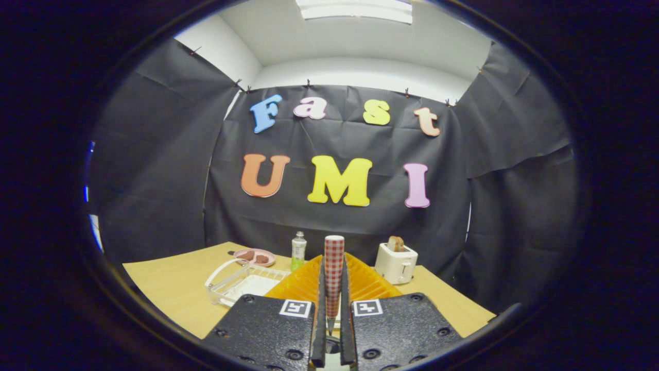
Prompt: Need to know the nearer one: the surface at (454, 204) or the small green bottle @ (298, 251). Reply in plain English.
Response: Of the two, the surface at (454, 204) and the small green bottle @ (298, 251), the one nearest the camera is the small green bottle @ (298, 251).

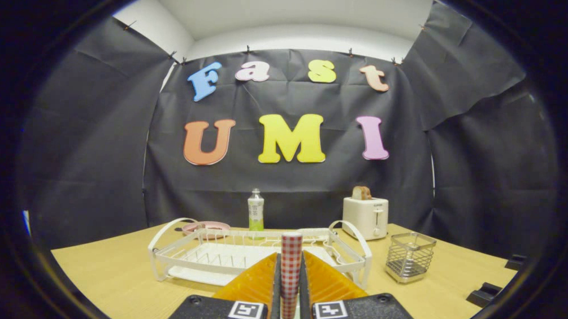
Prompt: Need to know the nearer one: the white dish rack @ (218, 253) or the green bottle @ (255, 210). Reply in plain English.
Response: Of the two, the white dish rack @ (218, 253) and the green bottle @ (255, 210), the one nearest the camera is the white dish rack.

